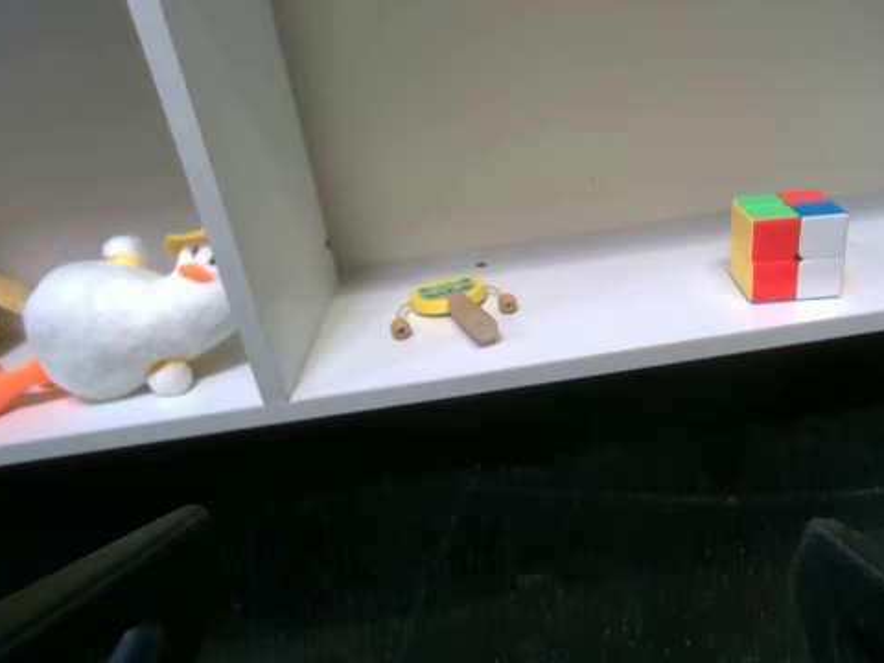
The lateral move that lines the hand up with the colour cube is 14.8 centimeters right.
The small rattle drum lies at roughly 37.1 centimeters from the camera.
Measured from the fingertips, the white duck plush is 28.6 centimeters away.
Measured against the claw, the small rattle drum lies left.
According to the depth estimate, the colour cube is 32.6 centimeters from the camera.
